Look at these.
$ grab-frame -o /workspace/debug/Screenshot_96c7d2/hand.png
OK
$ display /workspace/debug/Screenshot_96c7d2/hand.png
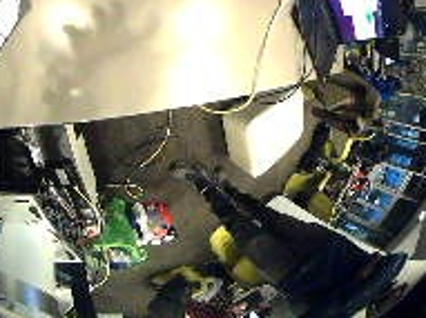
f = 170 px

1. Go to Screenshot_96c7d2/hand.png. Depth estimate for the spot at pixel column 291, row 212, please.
227.2 cm
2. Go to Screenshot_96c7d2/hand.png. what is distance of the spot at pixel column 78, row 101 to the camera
18.5 cm
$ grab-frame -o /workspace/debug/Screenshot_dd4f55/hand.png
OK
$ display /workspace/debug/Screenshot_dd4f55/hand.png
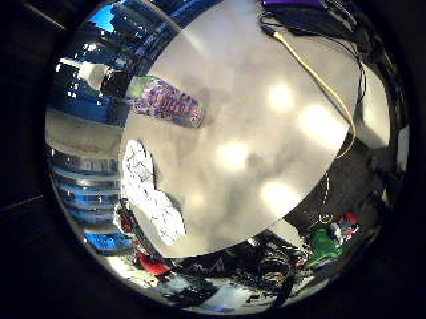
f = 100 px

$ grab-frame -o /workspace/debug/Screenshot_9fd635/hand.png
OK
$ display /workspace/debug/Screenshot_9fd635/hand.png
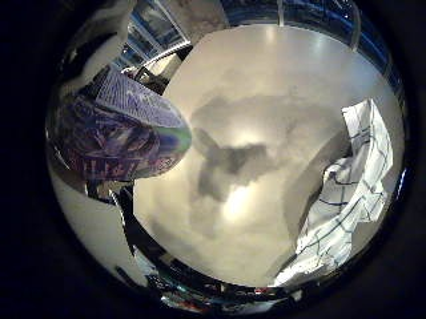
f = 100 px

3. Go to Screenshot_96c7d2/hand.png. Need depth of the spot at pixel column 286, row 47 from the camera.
35.9 cm
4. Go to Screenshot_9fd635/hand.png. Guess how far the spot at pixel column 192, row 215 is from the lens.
16.5 cm
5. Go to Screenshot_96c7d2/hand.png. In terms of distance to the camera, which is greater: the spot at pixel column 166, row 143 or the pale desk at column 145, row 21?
The spot at pixel column 166, row 143
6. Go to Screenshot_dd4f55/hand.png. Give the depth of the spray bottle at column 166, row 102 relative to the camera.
13.2 cm
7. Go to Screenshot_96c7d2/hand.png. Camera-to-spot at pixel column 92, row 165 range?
90.6 cm
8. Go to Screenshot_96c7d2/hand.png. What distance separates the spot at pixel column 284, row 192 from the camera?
260.4 cm
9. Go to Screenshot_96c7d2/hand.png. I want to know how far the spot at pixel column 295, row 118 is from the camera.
118.9 cm
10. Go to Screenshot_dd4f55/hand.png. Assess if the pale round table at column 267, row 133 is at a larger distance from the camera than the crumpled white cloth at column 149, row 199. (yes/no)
No
